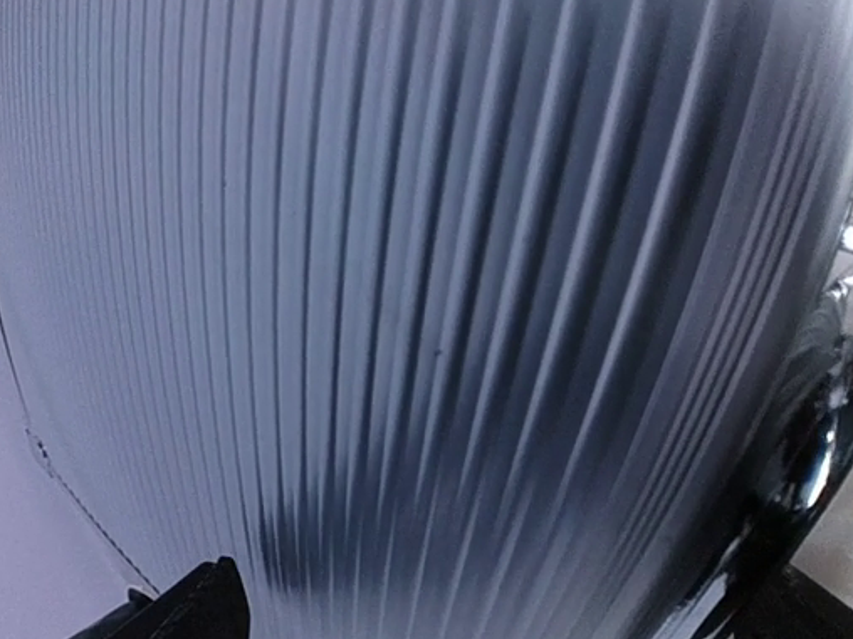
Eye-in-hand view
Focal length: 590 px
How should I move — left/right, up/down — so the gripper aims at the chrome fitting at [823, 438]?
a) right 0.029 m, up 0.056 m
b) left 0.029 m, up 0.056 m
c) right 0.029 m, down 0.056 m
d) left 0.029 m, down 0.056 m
a
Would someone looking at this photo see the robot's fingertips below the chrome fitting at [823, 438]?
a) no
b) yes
b
